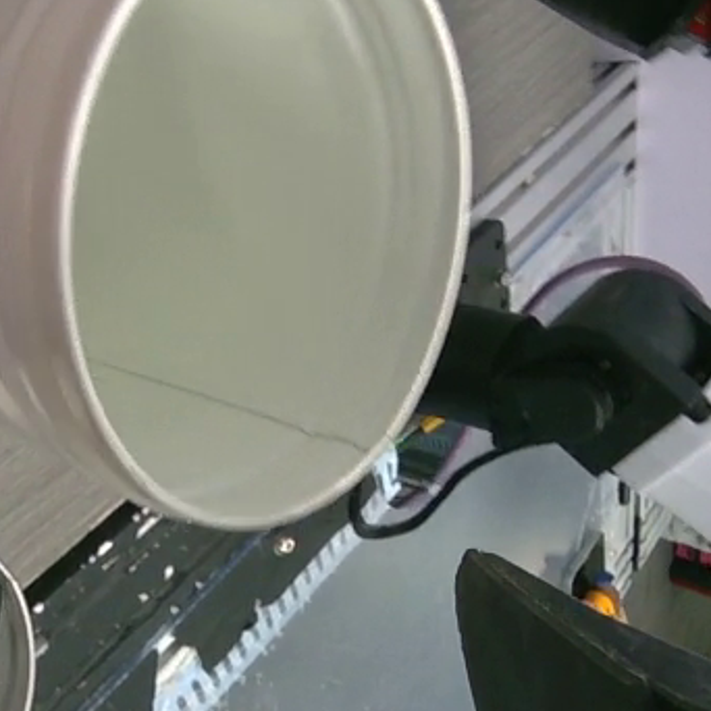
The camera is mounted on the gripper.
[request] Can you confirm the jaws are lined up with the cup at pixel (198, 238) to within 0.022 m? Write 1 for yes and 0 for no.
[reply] 1
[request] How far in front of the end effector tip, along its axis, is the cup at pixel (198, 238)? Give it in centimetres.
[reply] I'd say 9.3 cm.
